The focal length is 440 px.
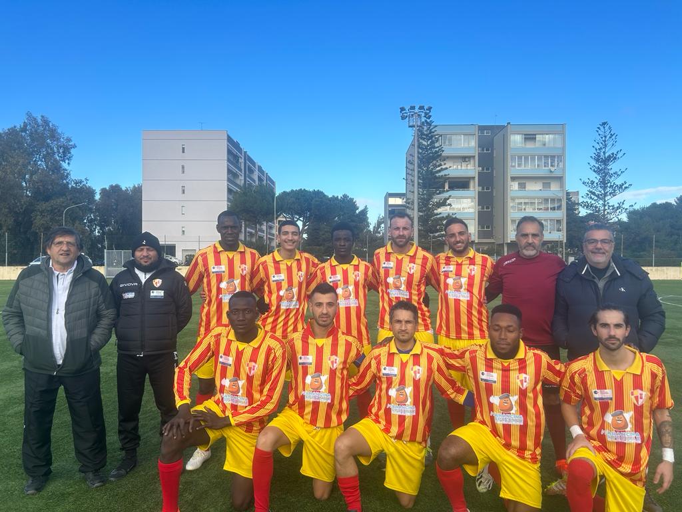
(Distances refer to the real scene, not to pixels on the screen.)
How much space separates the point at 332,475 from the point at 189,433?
3.56 feet

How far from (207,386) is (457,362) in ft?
7.73

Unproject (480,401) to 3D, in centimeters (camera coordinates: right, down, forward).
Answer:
(99, 103, 312)

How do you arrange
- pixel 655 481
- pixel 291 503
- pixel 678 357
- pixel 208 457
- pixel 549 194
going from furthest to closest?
pixel 549 194, pixel 678 357, pixel 208 457, pixel 291 503, pixel 655 481

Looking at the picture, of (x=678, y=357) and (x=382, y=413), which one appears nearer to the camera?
(x=382, y=413)

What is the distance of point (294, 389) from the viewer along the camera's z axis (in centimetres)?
346

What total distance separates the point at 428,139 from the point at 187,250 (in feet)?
97.5

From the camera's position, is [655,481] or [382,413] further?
[382,413]

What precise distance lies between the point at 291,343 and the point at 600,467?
2224 mm

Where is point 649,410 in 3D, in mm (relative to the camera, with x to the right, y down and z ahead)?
(1956, 979, 2785)

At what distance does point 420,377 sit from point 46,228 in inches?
1830

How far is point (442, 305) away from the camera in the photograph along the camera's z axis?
427cm

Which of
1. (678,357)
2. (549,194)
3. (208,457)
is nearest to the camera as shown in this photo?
(208,457)

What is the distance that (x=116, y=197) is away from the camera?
6150cm

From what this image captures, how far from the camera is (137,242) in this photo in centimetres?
383

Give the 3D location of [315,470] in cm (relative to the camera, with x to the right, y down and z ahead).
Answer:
(-19, 157, 321)

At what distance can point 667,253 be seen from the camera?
114 ft

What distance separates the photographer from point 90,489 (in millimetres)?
3287

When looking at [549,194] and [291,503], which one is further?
[549,194]

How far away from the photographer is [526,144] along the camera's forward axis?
46719 mm

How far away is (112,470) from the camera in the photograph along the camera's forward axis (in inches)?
141

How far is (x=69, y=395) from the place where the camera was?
3.40 meters

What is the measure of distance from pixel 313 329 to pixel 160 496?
5.33 ft
